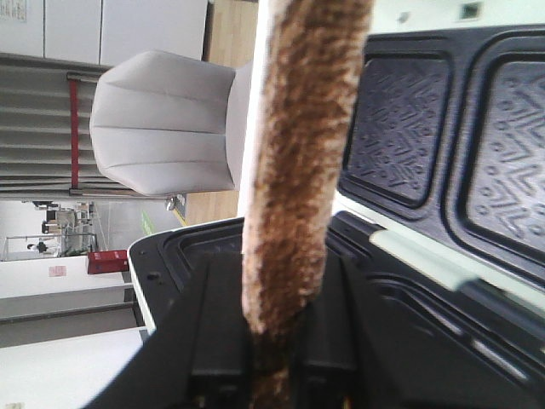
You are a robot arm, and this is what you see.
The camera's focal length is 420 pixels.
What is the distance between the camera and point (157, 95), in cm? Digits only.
145.7
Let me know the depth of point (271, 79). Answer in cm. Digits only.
7.1
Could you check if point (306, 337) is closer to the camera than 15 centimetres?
Yes.
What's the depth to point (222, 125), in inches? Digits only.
62.3
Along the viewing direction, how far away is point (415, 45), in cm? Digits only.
30.5
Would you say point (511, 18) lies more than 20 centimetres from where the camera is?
Yes.
